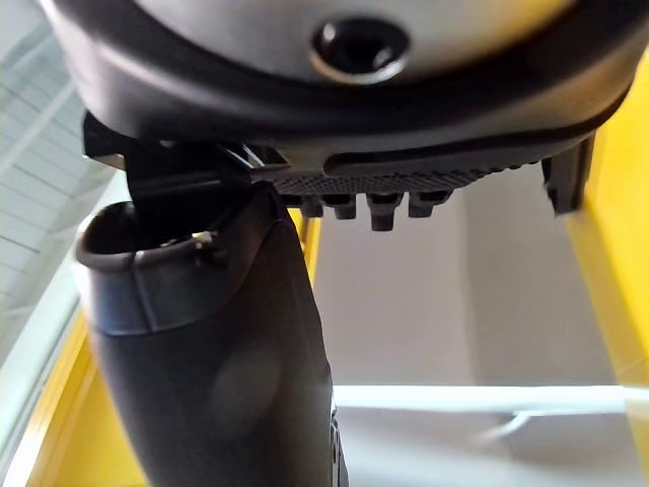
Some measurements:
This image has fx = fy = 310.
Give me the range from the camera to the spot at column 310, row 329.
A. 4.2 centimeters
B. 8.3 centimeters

B

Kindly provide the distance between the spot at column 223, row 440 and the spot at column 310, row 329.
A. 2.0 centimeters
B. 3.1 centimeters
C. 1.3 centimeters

B

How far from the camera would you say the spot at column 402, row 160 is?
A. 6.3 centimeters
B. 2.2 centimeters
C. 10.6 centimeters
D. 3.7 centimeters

A

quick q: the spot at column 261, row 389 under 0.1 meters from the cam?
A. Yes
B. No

A

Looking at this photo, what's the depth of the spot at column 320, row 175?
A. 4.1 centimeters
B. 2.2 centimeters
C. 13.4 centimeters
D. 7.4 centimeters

D

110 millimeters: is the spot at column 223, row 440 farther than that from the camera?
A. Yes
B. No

B

